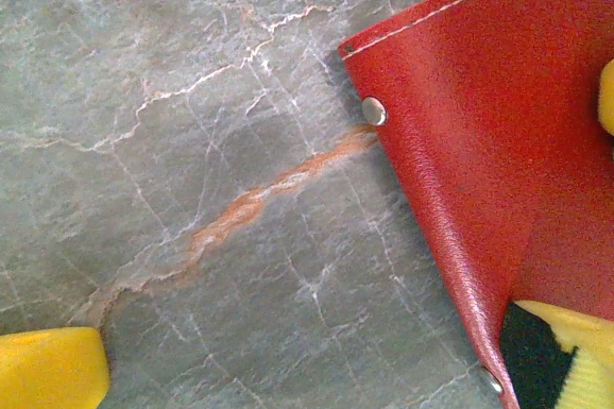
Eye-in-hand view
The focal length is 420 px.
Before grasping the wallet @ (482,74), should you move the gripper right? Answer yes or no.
Yes.
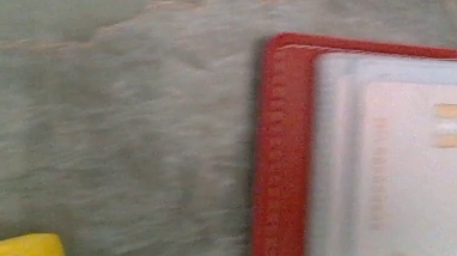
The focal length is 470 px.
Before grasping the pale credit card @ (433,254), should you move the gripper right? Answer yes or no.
Yes.
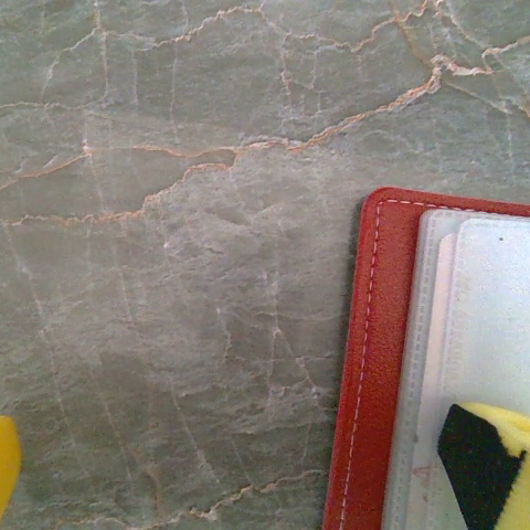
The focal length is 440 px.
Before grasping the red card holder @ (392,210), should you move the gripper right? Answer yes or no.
Yes.
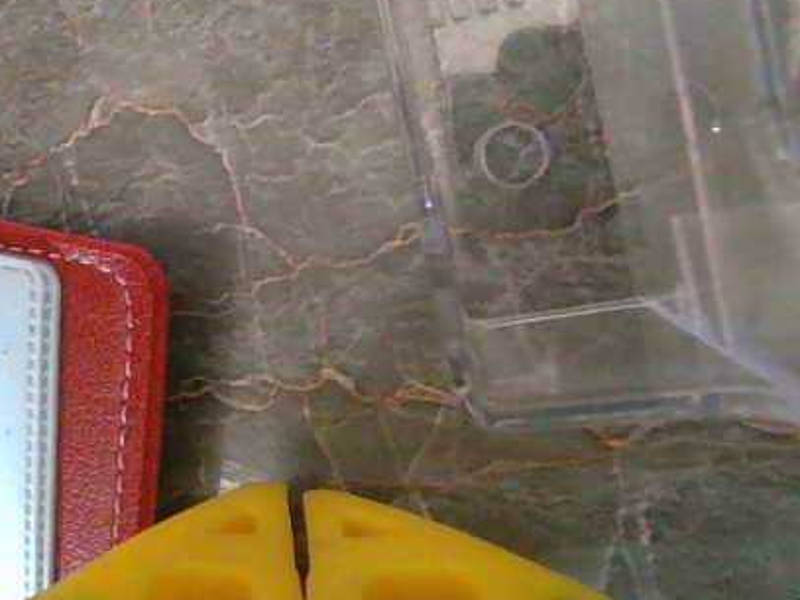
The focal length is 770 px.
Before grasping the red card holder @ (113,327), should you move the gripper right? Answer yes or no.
No.
